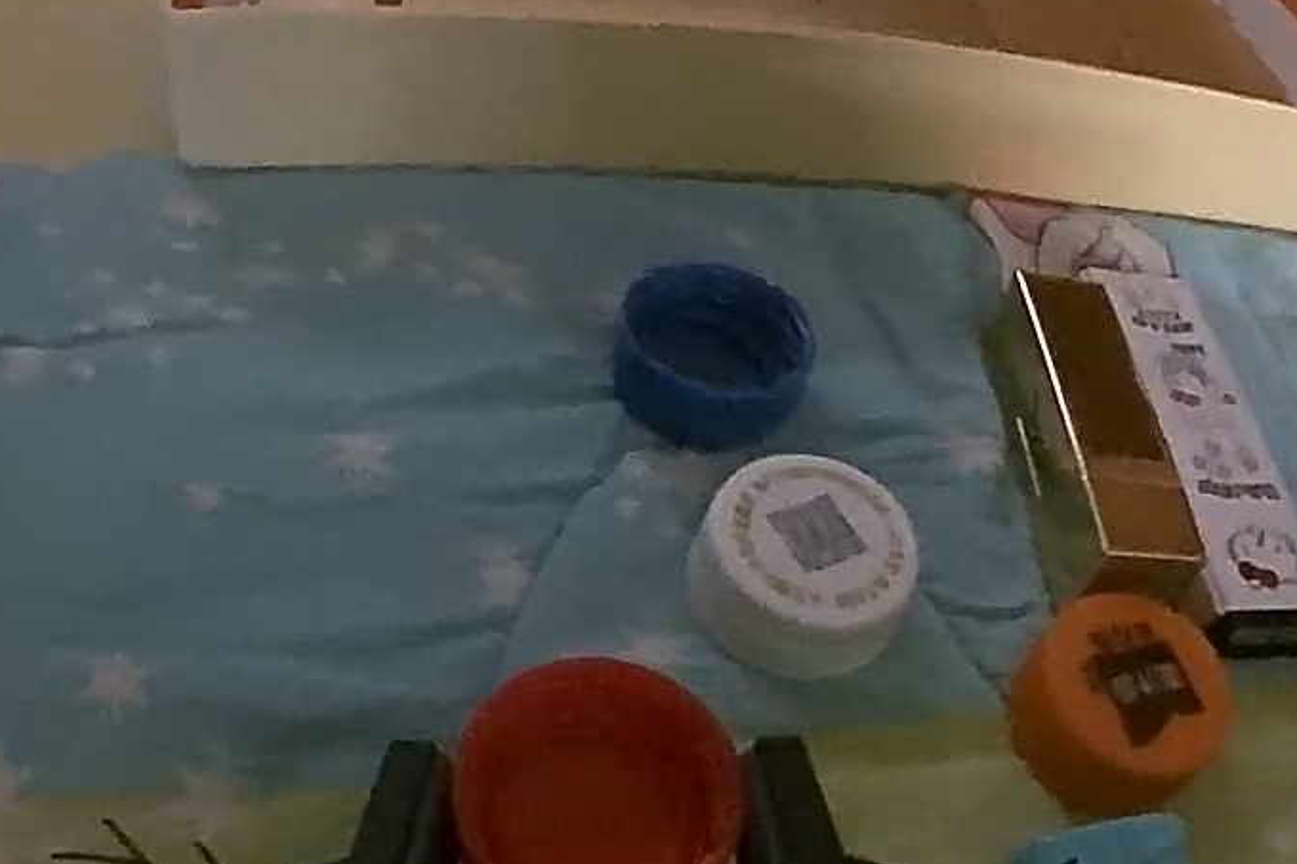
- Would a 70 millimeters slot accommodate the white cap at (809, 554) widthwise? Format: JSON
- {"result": true}
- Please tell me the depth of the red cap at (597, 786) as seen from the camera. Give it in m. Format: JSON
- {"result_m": 0.116}
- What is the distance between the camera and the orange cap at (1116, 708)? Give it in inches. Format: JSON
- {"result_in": 5.4}
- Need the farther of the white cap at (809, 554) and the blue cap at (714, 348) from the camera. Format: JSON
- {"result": "blue cap"}
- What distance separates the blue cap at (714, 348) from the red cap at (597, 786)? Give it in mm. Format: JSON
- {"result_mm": 81}
